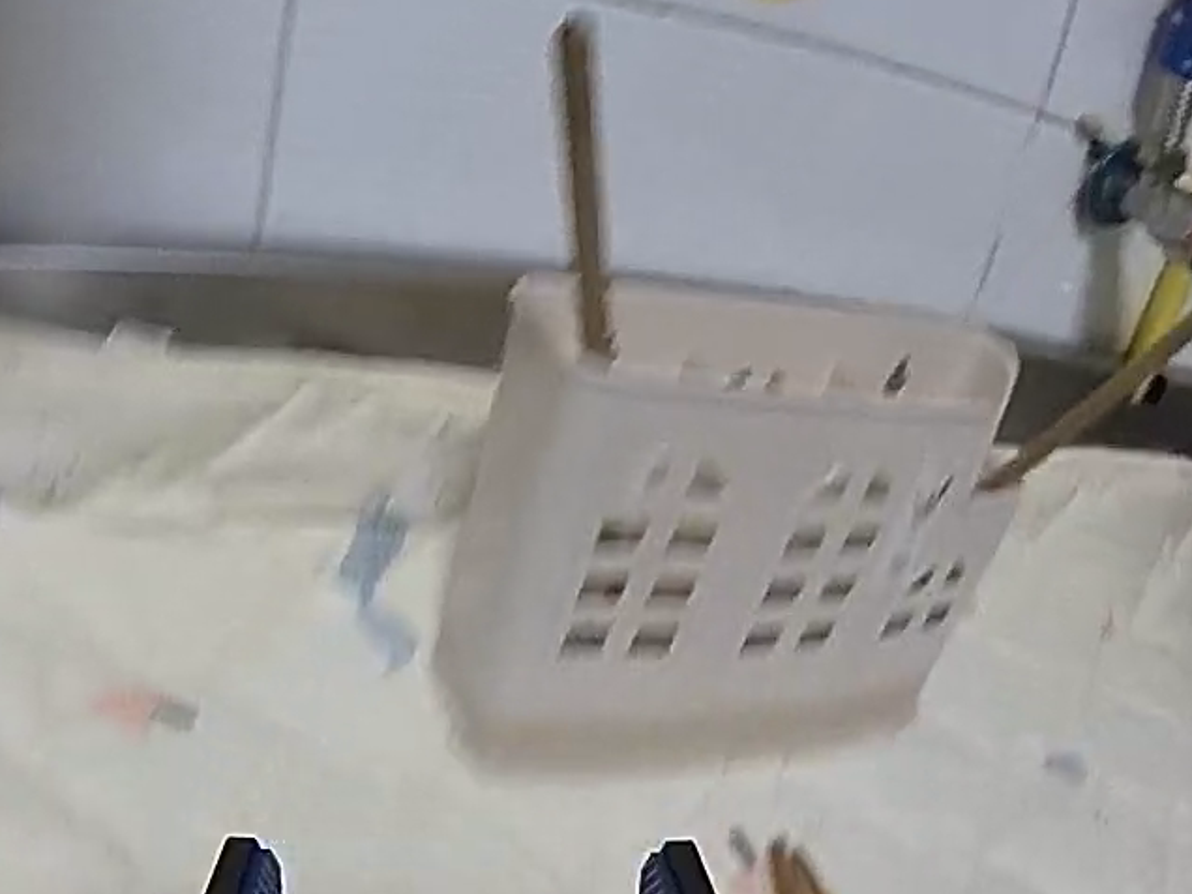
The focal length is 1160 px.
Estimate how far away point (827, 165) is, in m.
0.443
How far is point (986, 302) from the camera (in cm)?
50.4
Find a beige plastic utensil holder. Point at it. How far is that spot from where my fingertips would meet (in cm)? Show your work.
Where the fingertips would meet: at (456, 883), depth ≈ 13.1 cm
Beige plastic utensil holder: at (733, 533), depth ≈ 32.9 cm
Ahead = object depth - fingertip depth = 32.9 - 13.1 = 19.8 cm
Right of the fingertips ≈ 8.0 cm
Down from the fingertips ≈ -4.9 cm
Straight-line distance = √(ahead² + right² + down²) = √(19.8² + 8.0² + (-4.9)²) = 21.9 cm
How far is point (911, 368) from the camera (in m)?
0.394
